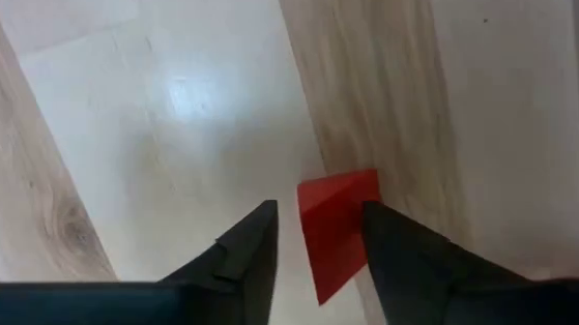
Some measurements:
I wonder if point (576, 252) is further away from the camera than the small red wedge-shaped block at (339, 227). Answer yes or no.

Yes

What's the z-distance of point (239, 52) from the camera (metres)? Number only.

0.108

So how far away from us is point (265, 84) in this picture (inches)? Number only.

4.4

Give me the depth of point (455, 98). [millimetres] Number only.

113

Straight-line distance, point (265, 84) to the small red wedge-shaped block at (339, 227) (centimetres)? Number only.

5.2

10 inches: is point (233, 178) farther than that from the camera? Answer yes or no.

No

